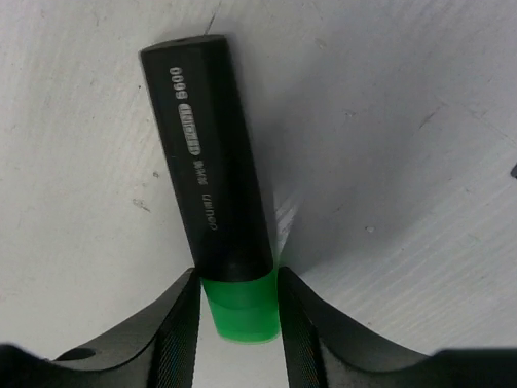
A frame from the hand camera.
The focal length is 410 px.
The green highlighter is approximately 0.025 m in width.
